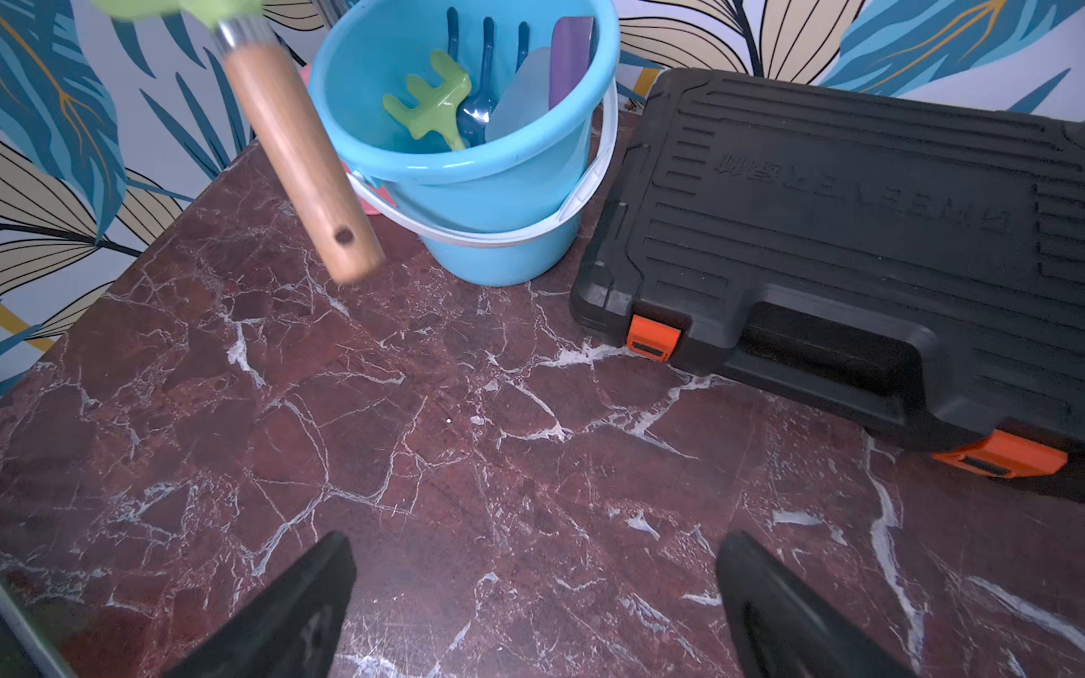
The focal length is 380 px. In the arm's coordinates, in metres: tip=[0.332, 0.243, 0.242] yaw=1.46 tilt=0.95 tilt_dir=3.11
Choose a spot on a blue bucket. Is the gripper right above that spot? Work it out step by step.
Blue bucket: at (491, 201)
Spot straight below the gripper: (565, 548)
Gap right in the picture ≈ -0.040 m
Gap up in the picture ≈ 0.196 m
Picture right, in the arm's axes = (cos(yaw), sin(yaw)) = (cos(1.46), sin(1.46)) = (0.111, 0.994)
Picture up, in the arm's axes = (-sin(yaw), cos(yaw)) = (-0.994, 0.111)
Move = gap right · picture right + gap up · picture up = -0.040 · (0.111, 0.994) + 0.196 · (-0.994, 0.111) = (-0.199, -0.018) m
New position = tip + move = (0.332, 0.243) + (-0.199, -0.018) = (0.133, 0.225) m
Distance to move = √((-0.199)² + (-0.018)²) = 0.200 m
Lined up (within 0.02 m)? 0.200 ≥ 0.02, so no
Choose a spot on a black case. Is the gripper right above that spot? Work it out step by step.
Black case: at (853, 238)
Spot straight below the gripper: (565, 548)
Gap right in the picture ≈ 0.223 m
Gap up in the picture ≈ 0.194 m
Picture right, in the arm's axes = (cos(yaw), sin(yaw)) = (cos(1.46), sin(1.46)) = (0.111, 0.994)
Picture up, in the arm's axes = (-sin(yaw), cos(yaw)) = (-0.994, 0.111)
Move = gap right · picture right + gap up · picture up = 0.223 · (0.111, 0.994) + 0.194 · (-0.994, 0.111) = (-0.168, 0.243) m
New position = tip + move = (0.332, 0.243) + (-0.168, 0.243) = (0.164, 0.486) m
Distance to move = √((-0.168)² + 0.243²) = 0.295 m
Lined up (within 0.02 m)? 0.295 ≥ 0.02, so no
